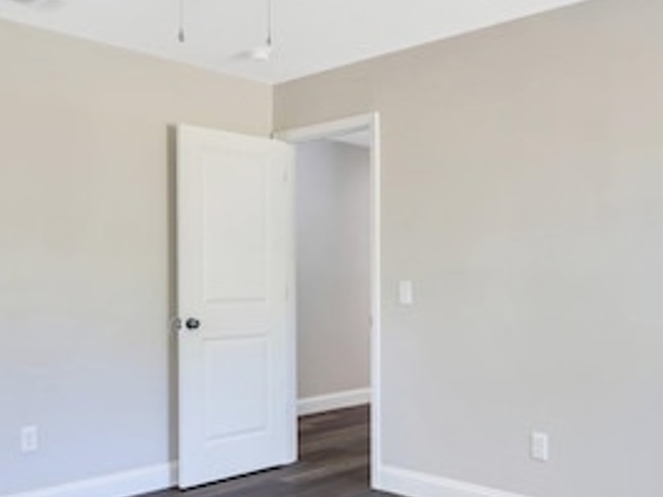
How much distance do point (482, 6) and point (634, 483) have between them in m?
2.28

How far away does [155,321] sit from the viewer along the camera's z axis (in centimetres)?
418

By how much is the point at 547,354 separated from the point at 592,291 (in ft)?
1.23

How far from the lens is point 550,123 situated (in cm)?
347

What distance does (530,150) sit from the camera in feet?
11.6

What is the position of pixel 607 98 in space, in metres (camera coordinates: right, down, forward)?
(1.25, -0.68, 3.27)

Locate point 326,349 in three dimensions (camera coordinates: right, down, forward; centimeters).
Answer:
(-3, 91, 653)

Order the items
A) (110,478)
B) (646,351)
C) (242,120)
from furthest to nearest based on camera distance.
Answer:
(242,120)
(110,478)
(646,351)

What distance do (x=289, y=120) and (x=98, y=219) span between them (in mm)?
1404

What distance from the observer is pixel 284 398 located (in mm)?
4639

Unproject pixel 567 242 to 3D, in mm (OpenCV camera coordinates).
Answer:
(1115, -26, 3386)

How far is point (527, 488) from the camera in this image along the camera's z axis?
3.47m

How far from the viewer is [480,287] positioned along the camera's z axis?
12.2 ft

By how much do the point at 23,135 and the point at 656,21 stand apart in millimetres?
3006

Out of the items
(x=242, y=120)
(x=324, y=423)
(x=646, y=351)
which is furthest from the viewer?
(x=324, y=423)

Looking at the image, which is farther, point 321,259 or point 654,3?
point 321,259

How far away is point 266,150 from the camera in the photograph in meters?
4.59

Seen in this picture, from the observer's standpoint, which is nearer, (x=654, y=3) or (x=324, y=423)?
(x=654, y=3)

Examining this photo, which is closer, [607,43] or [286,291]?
[607,43]

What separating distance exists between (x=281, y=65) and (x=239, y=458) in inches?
92.9

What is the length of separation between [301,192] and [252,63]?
221 centimetres

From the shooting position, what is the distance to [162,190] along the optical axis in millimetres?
4225

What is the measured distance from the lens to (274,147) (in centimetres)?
463
